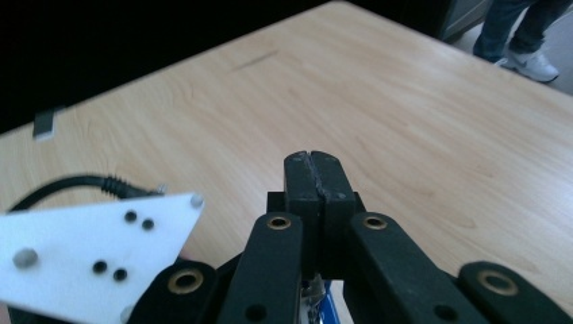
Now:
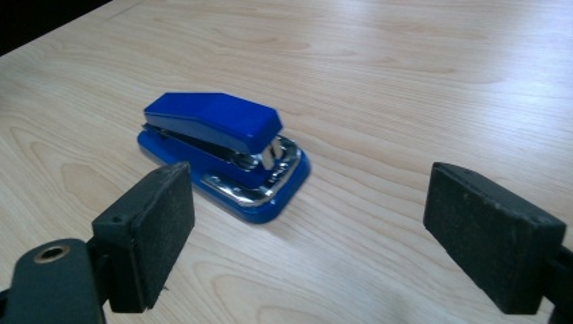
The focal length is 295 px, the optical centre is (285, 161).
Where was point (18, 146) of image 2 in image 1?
hidden
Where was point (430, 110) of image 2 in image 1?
out of view
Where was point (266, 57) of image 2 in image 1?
[420, 221]
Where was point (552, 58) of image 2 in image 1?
out of view
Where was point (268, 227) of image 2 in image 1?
out of view
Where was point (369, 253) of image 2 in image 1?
out of view
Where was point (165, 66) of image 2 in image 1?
hidden
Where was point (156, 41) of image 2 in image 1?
[290, 129]
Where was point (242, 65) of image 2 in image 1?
hidden
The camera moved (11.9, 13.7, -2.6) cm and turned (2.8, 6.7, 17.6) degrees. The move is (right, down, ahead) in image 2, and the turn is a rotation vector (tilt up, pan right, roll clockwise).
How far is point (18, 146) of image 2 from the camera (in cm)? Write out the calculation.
In image 1: hidden, so can't triangulate
Estimated depth ≈ 26.4 cm
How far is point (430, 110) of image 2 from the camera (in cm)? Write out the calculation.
In image 1: out of view, so can't triangulate
Estimated depth ≈ 20.9 cm
